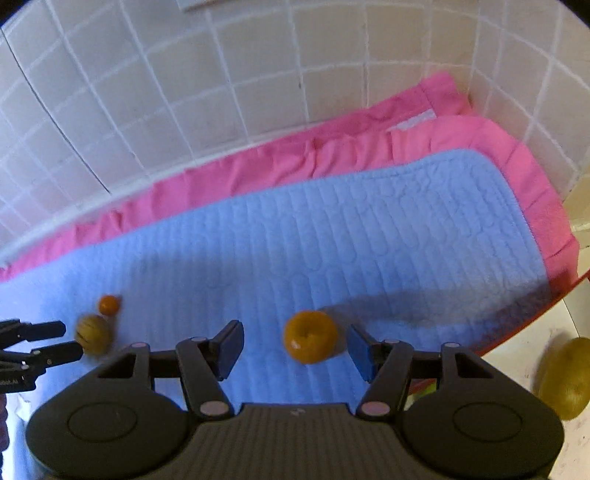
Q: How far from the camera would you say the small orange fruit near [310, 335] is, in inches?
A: Roughly 7.4 in.
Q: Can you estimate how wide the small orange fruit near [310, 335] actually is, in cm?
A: Something like 3.8 cm.
